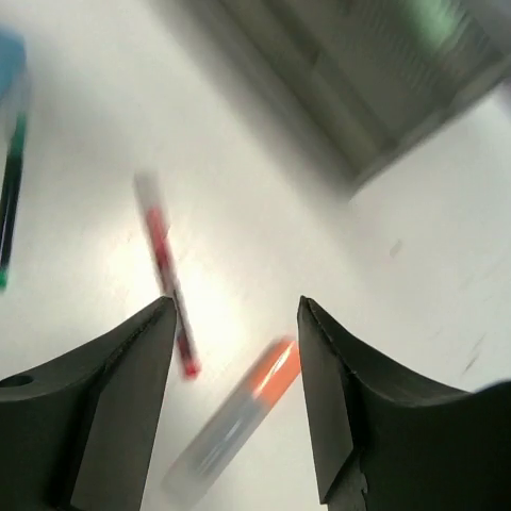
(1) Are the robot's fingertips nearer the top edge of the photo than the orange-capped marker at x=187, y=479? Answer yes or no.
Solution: Yes.
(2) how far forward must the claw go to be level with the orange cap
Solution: About 3.3cm.
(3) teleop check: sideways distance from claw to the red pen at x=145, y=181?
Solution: Left 6.9cm.
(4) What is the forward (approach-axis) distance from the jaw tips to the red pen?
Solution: About 14.2cm.
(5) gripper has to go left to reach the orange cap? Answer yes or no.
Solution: No.
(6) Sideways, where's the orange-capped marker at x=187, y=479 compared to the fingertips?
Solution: Left 3.3cm.
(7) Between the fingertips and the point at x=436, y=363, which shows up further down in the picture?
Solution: The point at x=436, y=363.
